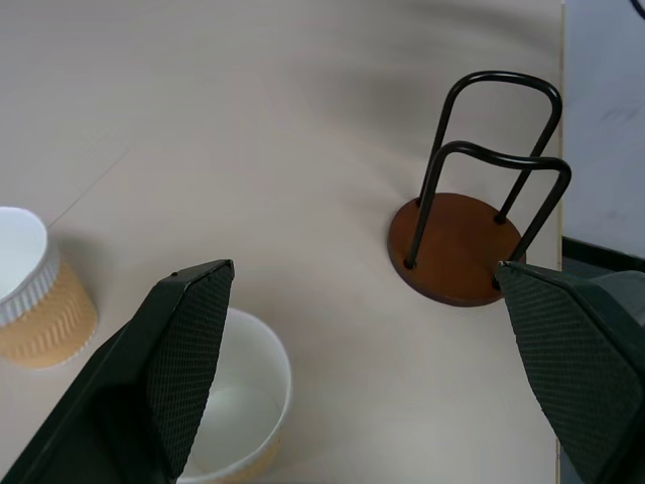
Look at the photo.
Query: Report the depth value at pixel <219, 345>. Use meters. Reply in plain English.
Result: Close to 0.096 m.
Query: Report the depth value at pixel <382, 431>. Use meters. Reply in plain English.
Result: Close to 0.238 m.
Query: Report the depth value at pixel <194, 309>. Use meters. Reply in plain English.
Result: Close to 0.078 m.
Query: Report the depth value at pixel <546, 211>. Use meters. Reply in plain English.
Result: Close to 0.218 m.
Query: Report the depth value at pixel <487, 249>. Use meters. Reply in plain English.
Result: Close to 0.302 m.
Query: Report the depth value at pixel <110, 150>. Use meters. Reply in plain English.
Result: Close to 0.390 m.
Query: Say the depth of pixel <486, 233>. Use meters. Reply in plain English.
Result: Pixel <486, 233> sits about 0.311 m away.
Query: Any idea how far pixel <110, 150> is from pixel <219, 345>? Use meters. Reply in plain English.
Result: Approximately 0.366 m.
